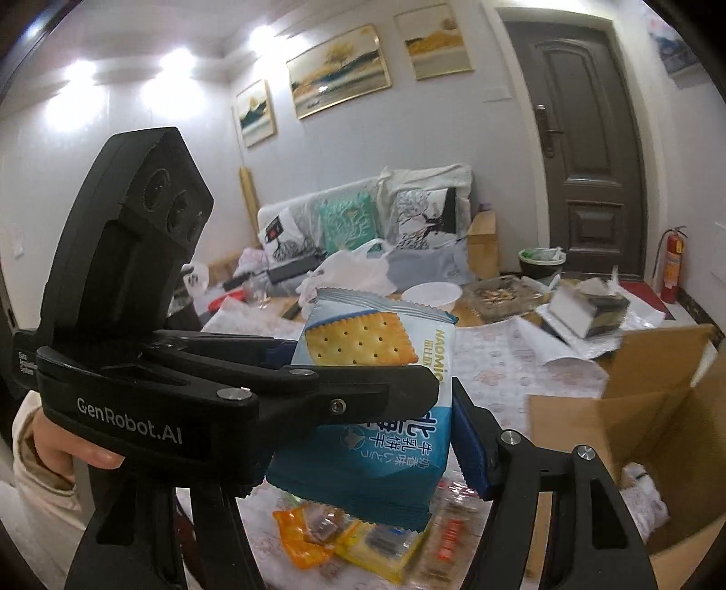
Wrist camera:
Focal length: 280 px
<question>Tell me how far into the scene the point at (576, 179) sits, measured from the camera.</question>
<answer>1.34 metres</answer>
<question>What is the distance between the camera and the point at (291, 151)?</question>
<answer>1.94 metres</answer>
<question>Need depth of the point at (415, 483) from the camera.</question>
<answer>0.08 metres</answer>
<question>What's the camera's distance to the point at (570, 177)?</question>
<answer>1.36 metres</answer>
